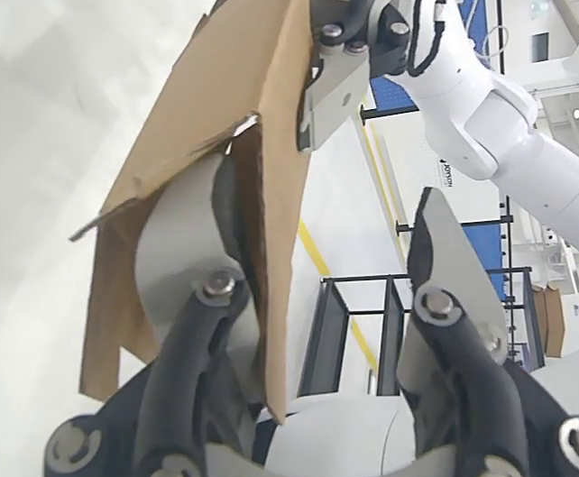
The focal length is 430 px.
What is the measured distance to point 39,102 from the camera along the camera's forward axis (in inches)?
12.11

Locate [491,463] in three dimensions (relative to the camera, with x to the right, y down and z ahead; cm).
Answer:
(2.9, 3.2, 6.0)

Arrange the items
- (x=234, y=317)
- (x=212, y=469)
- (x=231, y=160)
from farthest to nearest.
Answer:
(x=231, y=160), (x=234, y=317), (x=212, y=469)

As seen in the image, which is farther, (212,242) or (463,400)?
(212,242)

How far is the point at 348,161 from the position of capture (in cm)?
300.4

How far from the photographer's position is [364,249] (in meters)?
3.159

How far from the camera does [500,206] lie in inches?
145.55

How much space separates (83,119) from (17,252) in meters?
0.114

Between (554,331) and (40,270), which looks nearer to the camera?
(40,270)

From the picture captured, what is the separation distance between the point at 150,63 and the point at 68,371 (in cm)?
27.5

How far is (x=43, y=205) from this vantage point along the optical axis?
0.311 meters

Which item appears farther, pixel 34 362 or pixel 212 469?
pixel 34 362

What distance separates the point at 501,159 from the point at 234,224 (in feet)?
1.440

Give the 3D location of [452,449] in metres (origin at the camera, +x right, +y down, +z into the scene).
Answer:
(0.025, 0.032, 0.065)

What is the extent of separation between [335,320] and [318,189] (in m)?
0.734

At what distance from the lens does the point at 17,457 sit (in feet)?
0.943

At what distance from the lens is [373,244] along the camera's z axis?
11.090 ft

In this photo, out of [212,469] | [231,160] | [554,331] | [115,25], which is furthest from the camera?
[554,331]

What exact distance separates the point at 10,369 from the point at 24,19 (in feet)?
0.758

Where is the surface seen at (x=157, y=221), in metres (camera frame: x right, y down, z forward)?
(-0.029, -0.004, 0.100)

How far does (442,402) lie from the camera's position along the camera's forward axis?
79 mm

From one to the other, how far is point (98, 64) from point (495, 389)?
0.381 meters

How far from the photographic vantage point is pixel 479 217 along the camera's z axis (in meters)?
3.791
